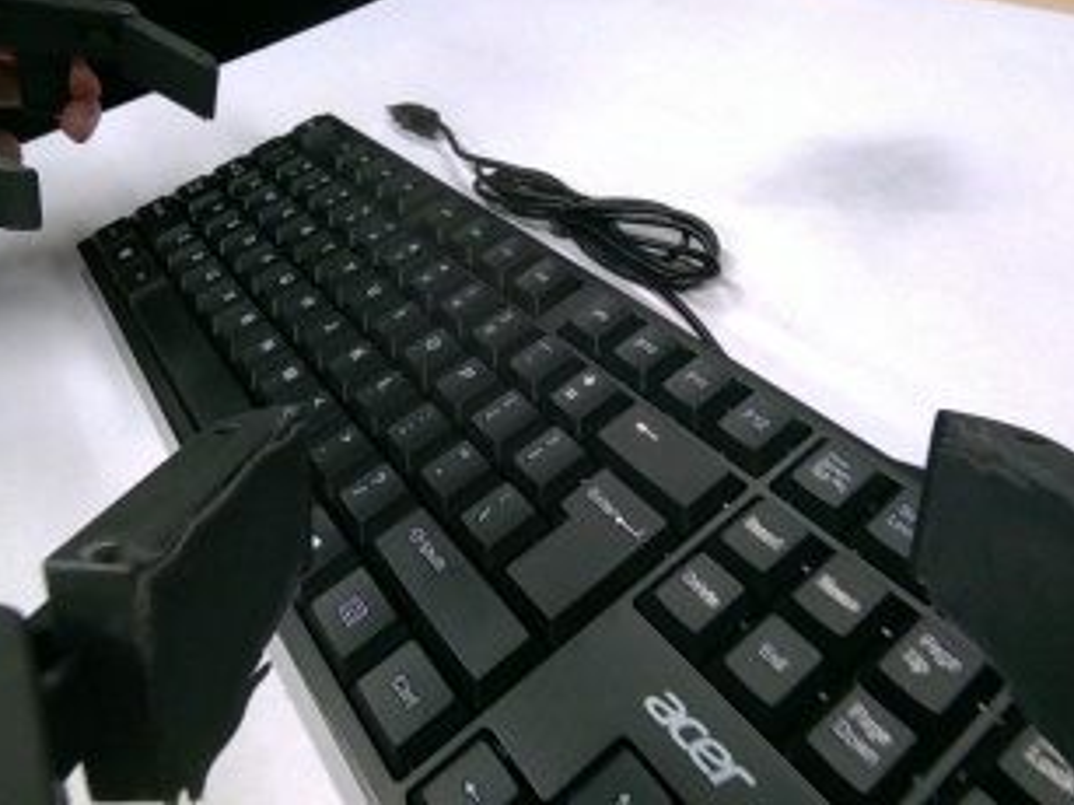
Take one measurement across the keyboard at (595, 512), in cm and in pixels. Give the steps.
Physical size ~ 13.1 cm
Opposite edges: (297, 670), (802, 404)
Size in the image = sqrt((802 - 297)**2 + (670 - 404)**2) = 571 px
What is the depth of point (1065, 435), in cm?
18.1
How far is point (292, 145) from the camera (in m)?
0.350
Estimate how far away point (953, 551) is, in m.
0.085
